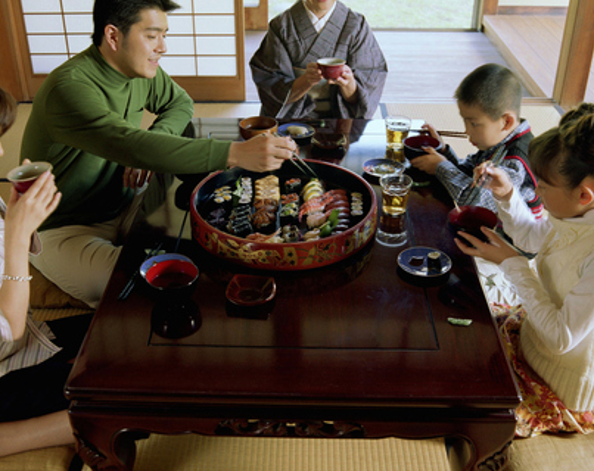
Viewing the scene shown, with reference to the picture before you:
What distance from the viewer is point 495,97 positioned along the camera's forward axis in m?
2.28

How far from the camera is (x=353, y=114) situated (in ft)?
11.4

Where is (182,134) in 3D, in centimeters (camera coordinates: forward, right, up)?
(296, -52, 45)

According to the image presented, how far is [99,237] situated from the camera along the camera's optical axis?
8.61ft

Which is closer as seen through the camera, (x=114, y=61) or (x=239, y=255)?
(x=239, y=255)

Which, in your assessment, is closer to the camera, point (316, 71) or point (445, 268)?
point (445, 268)

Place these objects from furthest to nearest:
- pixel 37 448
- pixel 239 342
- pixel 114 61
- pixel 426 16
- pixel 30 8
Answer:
1. pixel 426 16
2. pixel 30 8
3. pixel 114 61
4. pixel 37 448
5. pixel 239 342

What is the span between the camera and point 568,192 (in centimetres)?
179

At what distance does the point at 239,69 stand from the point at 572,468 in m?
3.89

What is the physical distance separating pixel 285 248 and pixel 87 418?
0.69 meters

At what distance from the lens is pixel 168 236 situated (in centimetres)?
211

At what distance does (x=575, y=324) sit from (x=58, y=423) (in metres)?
1.54

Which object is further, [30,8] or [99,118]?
[30,8]

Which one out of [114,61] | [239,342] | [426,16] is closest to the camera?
[239,342]

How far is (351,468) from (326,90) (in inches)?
80.1

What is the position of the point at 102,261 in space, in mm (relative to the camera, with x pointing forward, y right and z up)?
(2501, -741, -98)

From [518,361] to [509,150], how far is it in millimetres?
756

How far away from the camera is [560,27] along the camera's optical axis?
675 cm

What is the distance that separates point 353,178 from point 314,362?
87 centimetres

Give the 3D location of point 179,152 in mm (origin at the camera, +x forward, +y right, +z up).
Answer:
(2251, -404, 285)

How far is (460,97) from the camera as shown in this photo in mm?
2360

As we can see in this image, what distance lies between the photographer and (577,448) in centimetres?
203

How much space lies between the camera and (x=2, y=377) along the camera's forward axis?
79.2 inches
